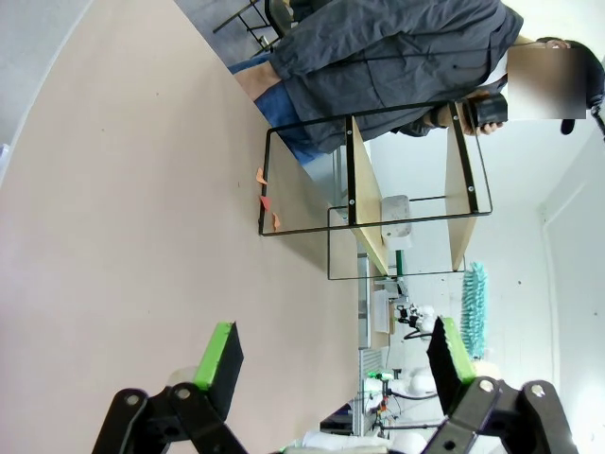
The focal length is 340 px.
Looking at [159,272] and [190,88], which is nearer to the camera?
[159,272]

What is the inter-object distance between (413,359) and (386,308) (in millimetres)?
1147

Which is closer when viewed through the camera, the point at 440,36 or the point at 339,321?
the point at 440,36

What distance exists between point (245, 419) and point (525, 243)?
3754 mm

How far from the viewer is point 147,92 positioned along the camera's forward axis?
323mm

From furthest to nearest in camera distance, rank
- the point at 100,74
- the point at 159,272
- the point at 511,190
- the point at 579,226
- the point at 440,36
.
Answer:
the point at 511,190
the point at 579,226
the point at 440,36
the point at 159,272
the point at 100,74

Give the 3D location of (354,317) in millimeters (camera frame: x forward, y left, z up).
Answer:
(1190, -188, -305)

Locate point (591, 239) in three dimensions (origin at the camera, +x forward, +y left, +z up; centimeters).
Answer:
(219.6, -249.2, -6.6)

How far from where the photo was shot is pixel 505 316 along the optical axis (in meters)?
3.115

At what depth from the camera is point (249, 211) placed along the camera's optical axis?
1.731ft

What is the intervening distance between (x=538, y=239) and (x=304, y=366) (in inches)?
141.17

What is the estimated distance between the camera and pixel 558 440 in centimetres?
6.1

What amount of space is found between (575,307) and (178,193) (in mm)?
3506

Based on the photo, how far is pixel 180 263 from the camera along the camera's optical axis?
0.362m

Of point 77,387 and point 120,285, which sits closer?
point 77,387

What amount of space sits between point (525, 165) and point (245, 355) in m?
3.004

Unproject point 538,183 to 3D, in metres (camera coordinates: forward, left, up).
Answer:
(2.716, -2.262, 0.470)

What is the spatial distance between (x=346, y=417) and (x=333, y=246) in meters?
1.651

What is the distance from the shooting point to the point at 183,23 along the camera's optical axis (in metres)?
0.378

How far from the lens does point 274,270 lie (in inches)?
23.35

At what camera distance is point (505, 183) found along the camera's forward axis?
9.243 feet

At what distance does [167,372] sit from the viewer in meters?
0.317

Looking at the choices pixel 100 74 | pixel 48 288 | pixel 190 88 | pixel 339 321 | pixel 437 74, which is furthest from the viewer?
pixel 339 321
